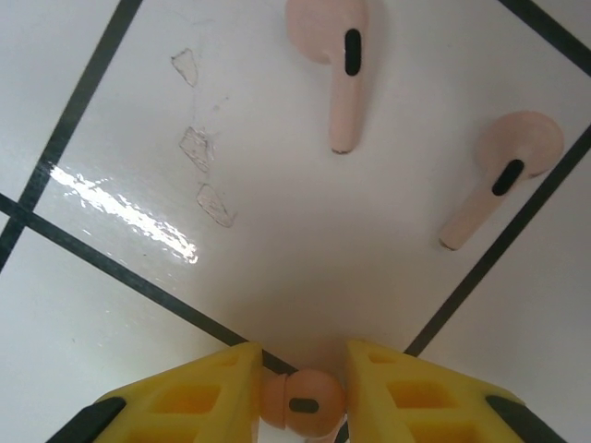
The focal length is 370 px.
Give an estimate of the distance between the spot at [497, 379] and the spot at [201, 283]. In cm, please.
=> About 8.2 cm.
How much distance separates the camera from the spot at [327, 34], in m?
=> About 0.067 m.
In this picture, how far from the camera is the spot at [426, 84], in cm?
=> About 7.9 cm.
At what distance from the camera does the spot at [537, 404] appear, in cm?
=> About 9.9 cm.
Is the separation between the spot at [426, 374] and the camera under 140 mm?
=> Yes.
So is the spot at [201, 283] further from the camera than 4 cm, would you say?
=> Yes.
